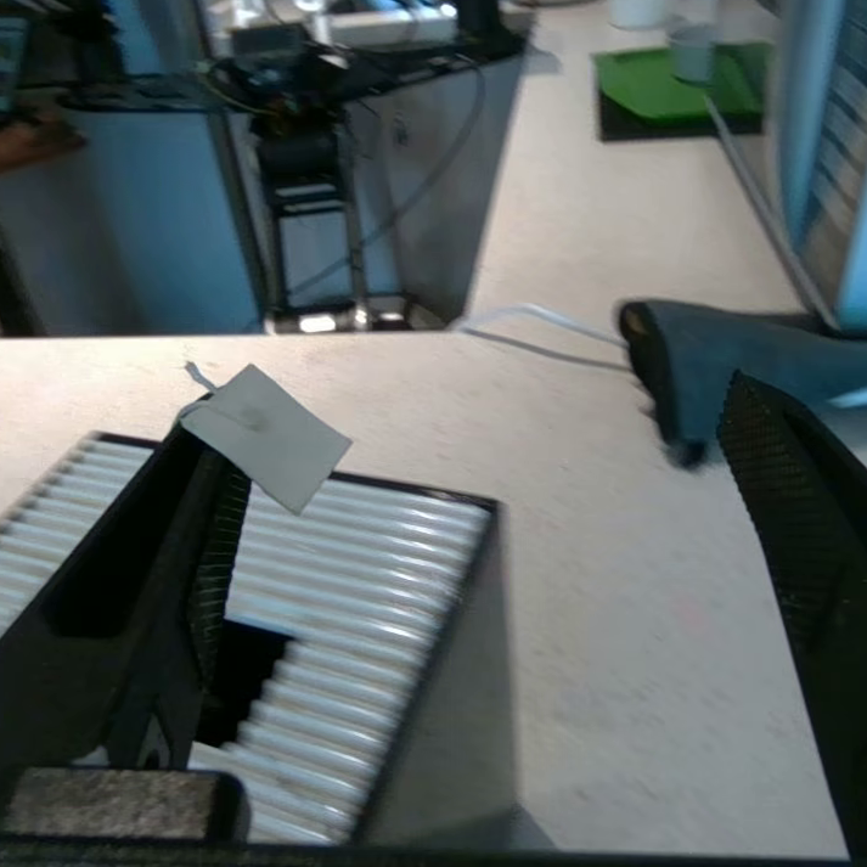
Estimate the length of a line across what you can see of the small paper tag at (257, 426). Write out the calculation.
Physical span: about 1.9 cm
Edge pixels: (214, 393), (324, 478)
Span in the image = sqrt((324 - 214)^2 + (478 - 393)^2) = 139 px
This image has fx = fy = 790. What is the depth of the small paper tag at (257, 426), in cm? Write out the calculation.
Depth = focal length * physical span / span in the image = 790 * 1.9 / 139 = 10.8 cm
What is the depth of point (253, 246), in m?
1.67
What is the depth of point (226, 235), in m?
1.65
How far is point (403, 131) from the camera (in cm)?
145.5
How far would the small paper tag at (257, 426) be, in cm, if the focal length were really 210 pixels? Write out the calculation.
Depth = focal length * physical span / span in the image = 210 * 1.9 / 139 = 2.9 cm
